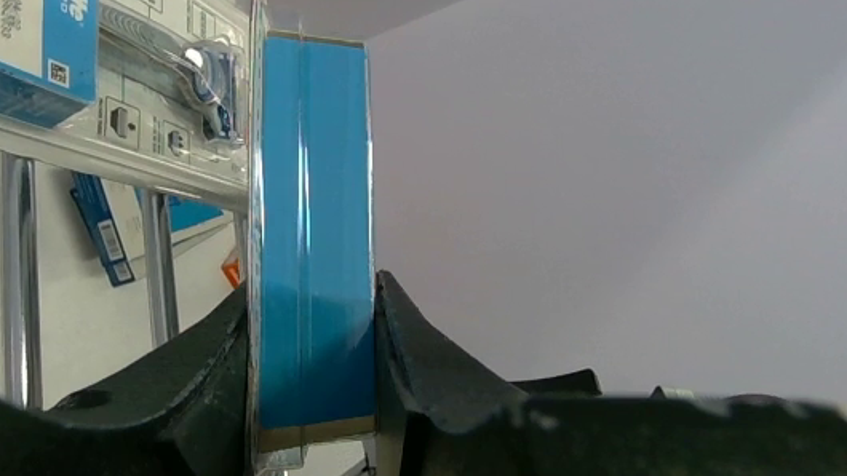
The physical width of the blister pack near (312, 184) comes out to 2.2cm.
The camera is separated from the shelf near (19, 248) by 18.4cm.
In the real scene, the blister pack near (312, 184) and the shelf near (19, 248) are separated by 11.0cm, point to point.
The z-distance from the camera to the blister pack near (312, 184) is 12.2cm.
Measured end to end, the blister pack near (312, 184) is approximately 7.9cm.
